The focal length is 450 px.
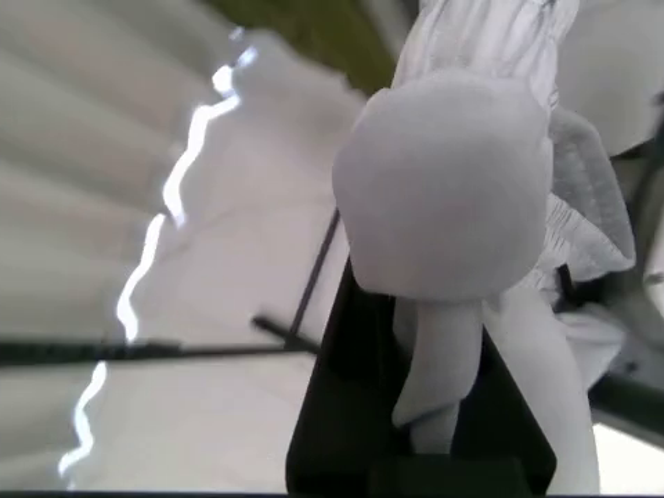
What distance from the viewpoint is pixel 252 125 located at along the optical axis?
143.1cm

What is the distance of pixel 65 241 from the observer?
51.07 inches

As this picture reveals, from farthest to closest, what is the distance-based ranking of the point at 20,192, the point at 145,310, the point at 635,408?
the point at 145,310
the point at 20,192
the point at 635,408

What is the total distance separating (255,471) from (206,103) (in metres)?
1.12

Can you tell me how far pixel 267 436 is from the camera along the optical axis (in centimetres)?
119.8

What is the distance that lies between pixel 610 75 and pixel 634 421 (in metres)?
0.94

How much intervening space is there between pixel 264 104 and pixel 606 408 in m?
1.33

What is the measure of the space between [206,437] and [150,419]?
0.23m

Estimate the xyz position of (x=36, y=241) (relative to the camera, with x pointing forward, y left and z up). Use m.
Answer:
(1.233, 0.787, 0.020)

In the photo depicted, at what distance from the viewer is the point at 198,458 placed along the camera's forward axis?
128.9cm

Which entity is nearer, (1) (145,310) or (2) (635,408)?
(2) (635,408)

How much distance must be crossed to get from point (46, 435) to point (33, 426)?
0.05m

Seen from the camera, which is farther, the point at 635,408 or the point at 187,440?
the point at 187,440

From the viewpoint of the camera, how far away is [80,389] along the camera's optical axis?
149.7 centimetres

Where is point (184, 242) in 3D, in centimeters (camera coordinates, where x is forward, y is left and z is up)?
(145.9, 46.7, 2.0)

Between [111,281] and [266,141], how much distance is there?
66.9 centimetres

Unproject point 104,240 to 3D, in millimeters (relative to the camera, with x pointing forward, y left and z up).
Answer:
(1393, 687, 27)

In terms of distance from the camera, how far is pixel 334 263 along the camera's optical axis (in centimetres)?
120.3

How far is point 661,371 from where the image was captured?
28.7cm

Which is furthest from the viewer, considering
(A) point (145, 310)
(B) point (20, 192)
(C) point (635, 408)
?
(A) point (145, 310)

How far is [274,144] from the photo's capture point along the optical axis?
54.17 inches

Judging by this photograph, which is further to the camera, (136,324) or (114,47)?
(136,324)

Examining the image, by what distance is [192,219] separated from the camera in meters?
1.46
